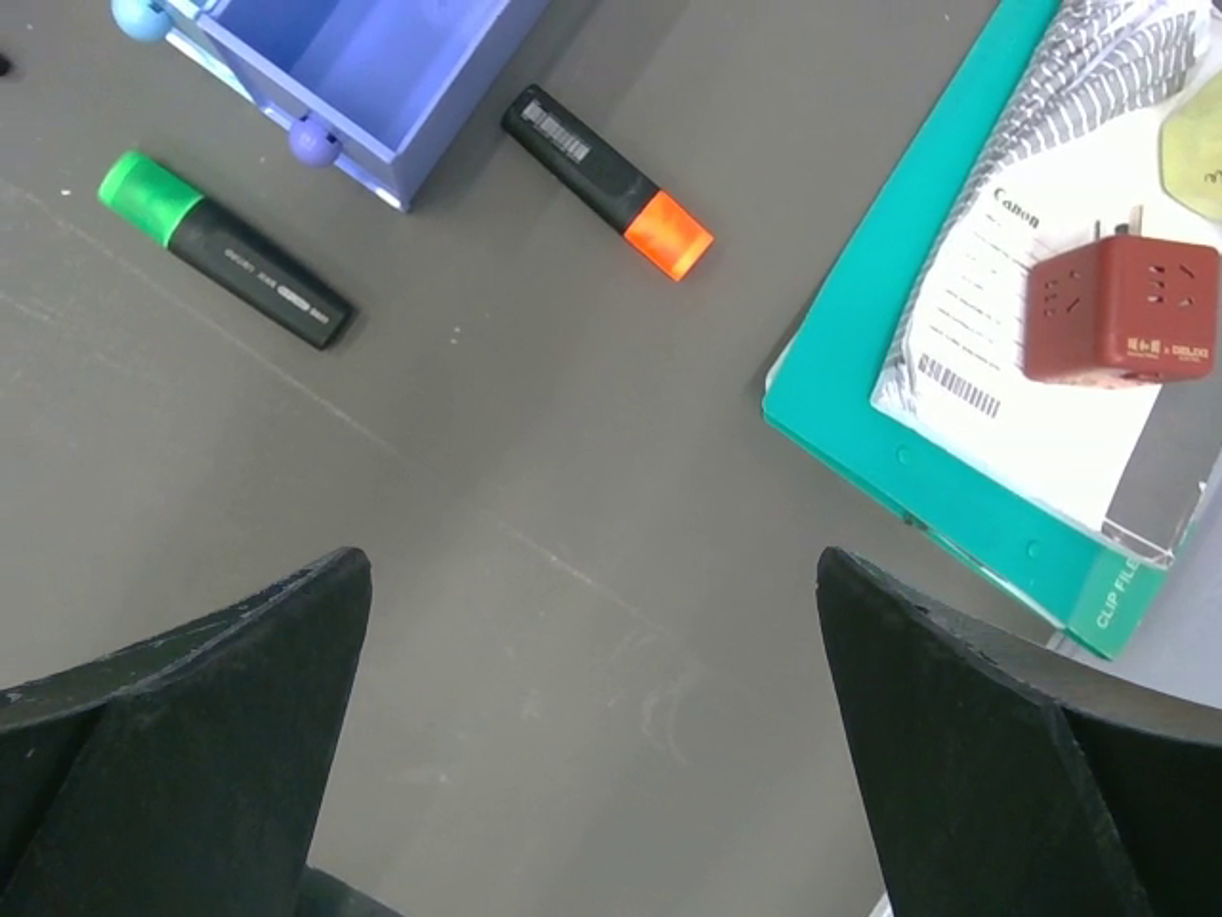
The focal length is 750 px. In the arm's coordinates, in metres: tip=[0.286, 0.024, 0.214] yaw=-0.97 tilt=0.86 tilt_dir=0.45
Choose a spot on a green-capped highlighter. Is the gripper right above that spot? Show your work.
Green-capped highlighter: at (172, 211)
Where the gripper would land: (519, 495)
Gap right in the picture ≈ -0.143 m
Gap up in the picture ≈ 0.117 m
Picture right, in the arm's axes = (cos(yaw), sin(yaw)) = (cos(-0.97), sin(-0.97)) = (0.565, -0.825)
Picture up, in the arm's axes = (-sin(yaw), cos(yaw)) = (0.825, 0.565)
Move = gap right · picture right + gap up · picture up = -0.143 · (0.565, -0.825) + 0.117 · (0.825, 0.565) = (0.016, 0.184) m
Target = tip + move = (0.286, 0.024) + (0.016, 0.184) = (0.302, 0.208) m
Distance to move = √(0.016² + 0.184²) = 0.185 m
Lined up (within 0.02 m)? 0.185 ≥ 0.02, so no
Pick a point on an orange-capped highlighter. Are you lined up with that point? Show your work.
Orange-capped highlighter: at (575, 153)
Where the gripper would land: (519, 495)
Gap right in the picture ≈ 0.022 m
Gap up in the picture ≈ 0.151 m
Picture right, in the arm's axes = (cos(yaw), sin(yaw)) = (cos(-0.97), sin(-0.97)) = (0.565, -0.825)
Picture up, in the arm's axes = (-sin(yaw), cos(yaw)) = (0.825, 0.565)
Move = gap right · picture right + gap up · picture up = 0.022 · (0.565, -0.825) + 0.151 · (0.825, 0.565) = (0.137, 0.067) m
Target = tip + move = (0.286, 0.024) + (0.137, 0.067) = (0.423, 0.091) m
Distance to move = √(0.137² + 0.067²) = 0.153 m
Lined up (within 0.02 m)? 0.153 ≥ 0.02, so no
